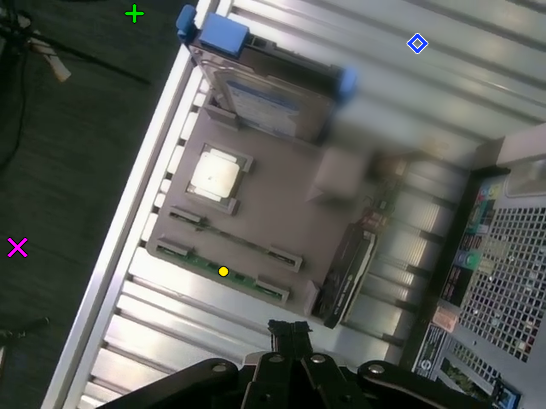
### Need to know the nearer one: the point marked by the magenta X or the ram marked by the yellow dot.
The ram marked by the yellow dot.

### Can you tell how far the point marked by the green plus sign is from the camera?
126.8 cm.

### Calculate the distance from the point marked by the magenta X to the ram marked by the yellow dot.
127.1 cm.

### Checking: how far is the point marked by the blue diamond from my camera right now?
36.9 cm.

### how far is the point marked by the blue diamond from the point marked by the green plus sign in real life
126.4 cm.

